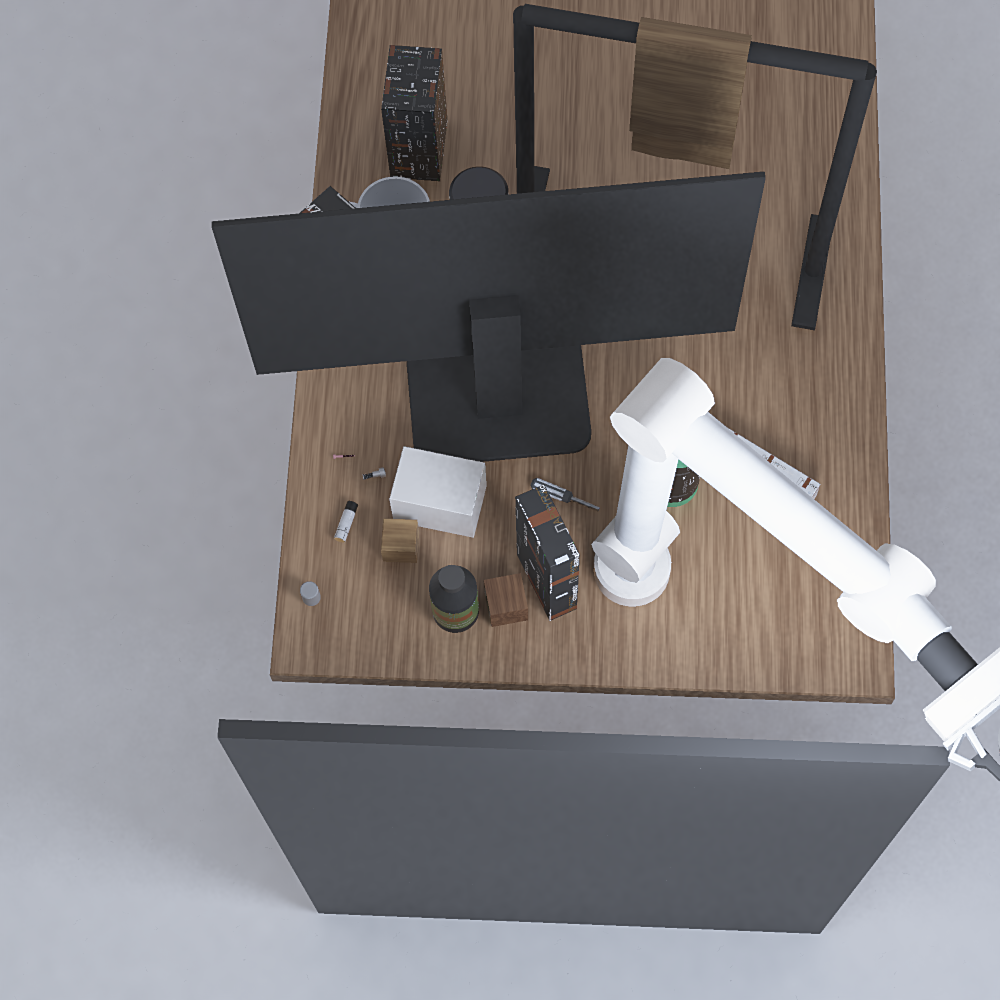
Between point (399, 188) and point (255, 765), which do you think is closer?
point (255, 765)

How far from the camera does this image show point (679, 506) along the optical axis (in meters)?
2.443

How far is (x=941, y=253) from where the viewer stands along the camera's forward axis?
343.6 cm

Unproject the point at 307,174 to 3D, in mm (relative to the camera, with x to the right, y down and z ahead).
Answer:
(-337, -570, 3516)

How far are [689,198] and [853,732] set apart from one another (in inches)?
51.10

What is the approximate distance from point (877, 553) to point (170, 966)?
57.33 inches

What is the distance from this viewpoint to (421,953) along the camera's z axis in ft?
9.893

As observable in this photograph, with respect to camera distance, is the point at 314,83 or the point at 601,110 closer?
the point at 601,110

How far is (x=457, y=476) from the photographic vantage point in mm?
2382

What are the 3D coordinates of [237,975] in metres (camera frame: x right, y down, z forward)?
(-0.393, 0.712, 3.008)

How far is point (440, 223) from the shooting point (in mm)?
2078

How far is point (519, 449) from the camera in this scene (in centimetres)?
246.4

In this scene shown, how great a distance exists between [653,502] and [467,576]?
28.8cm

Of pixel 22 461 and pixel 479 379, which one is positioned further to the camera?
pixel 22 461

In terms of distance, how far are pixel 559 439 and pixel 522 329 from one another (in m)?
0.196

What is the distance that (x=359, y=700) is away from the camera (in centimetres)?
316.2

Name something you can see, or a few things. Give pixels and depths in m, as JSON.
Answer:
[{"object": "cube", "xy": [506, 600], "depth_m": 2.356}, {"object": "box", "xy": [415, 112], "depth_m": 2.468}]

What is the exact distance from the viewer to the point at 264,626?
3.210 m
